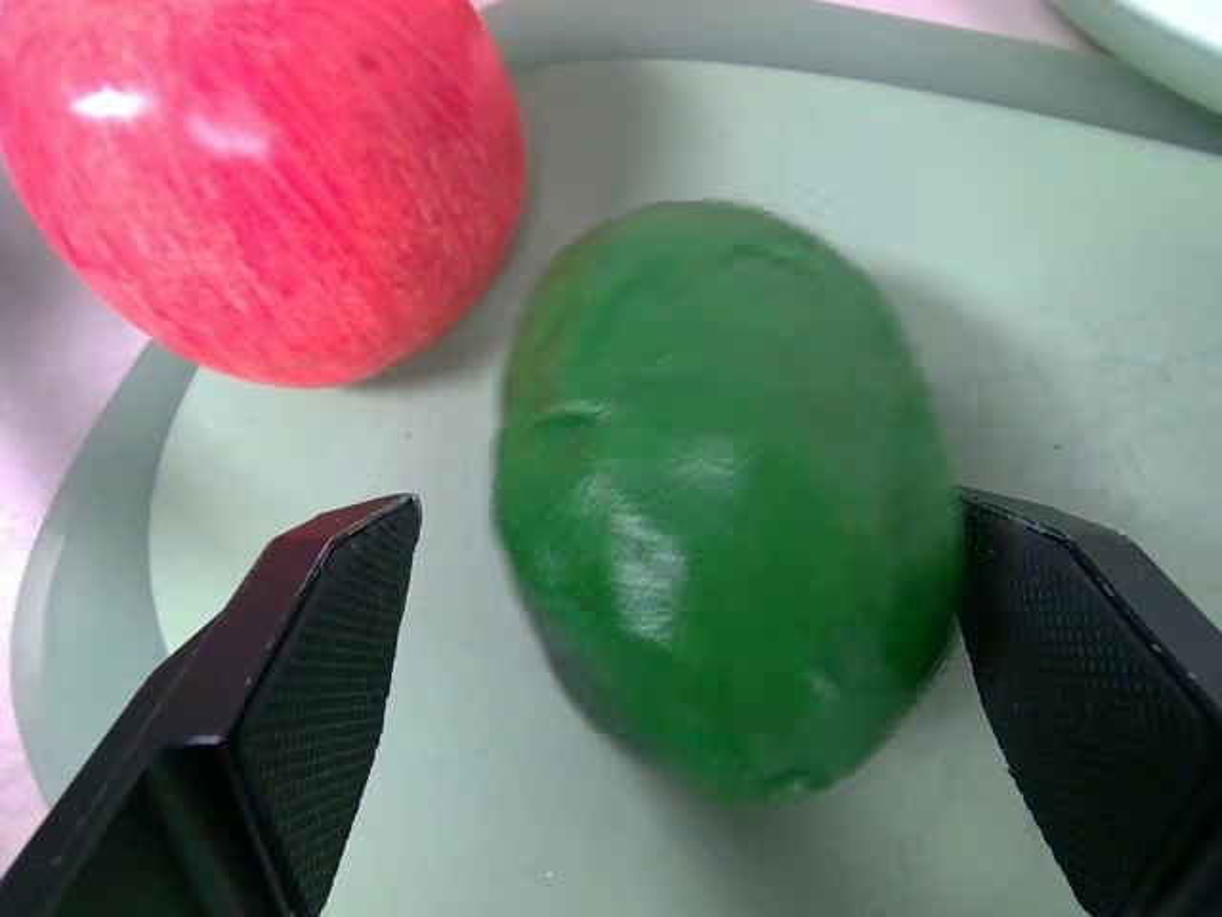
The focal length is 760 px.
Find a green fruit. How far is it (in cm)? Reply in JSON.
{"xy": [728, 511], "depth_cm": 7.2}
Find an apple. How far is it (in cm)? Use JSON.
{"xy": [281, 180], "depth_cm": 9.6}
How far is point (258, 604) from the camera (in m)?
0.066
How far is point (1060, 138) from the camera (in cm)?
12.4
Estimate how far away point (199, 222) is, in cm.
9.8
